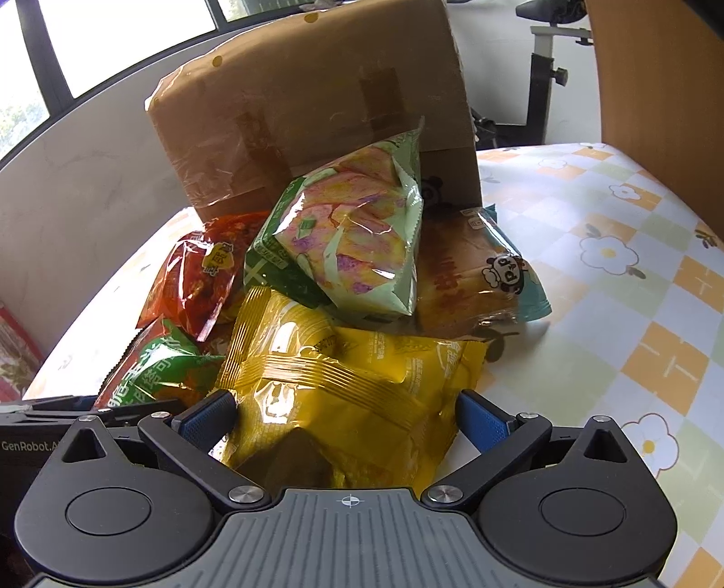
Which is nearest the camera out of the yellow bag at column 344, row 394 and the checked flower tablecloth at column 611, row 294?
The yellow bag is closer to the camera.
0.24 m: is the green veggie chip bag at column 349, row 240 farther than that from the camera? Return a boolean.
False
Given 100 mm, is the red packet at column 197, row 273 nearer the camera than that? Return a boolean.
False
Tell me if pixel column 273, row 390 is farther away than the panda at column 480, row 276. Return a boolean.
False
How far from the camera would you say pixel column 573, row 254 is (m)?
Maybe 0.230 m.
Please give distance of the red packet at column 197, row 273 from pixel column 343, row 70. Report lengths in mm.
I get 188 mm.
